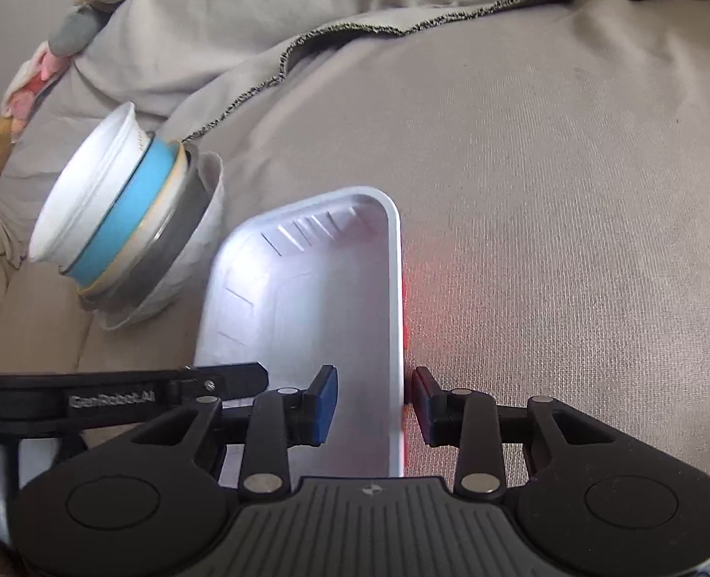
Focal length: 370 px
Judging from the image, how far is the spot at pixel (225, 115) from the white bowl near (85, 191) in m? No need to be exact. Format: JSON
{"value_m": 0.30}

Judging from the image, how far is the blue bowl near (125, 221) from the spot at pixel (196, 28) in m? No need to be exact. Format: JSON
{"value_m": 0.44}

Judging from the image, how far is the spot at pixel (314, 129) from the spot at pixel (171, 228) in m? No need to be exact. Format: JSON
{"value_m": 0.15}

Judging from the image, how far is the spot at pixel (370, 527) from the spot at pixel (582, 315) in m? No need to be exact. Format: JSON
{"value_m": 0.14}

Camera distance of the white bowl near (85, 191) in m? No need to be exact. Format: JSON
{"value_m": 0.18}

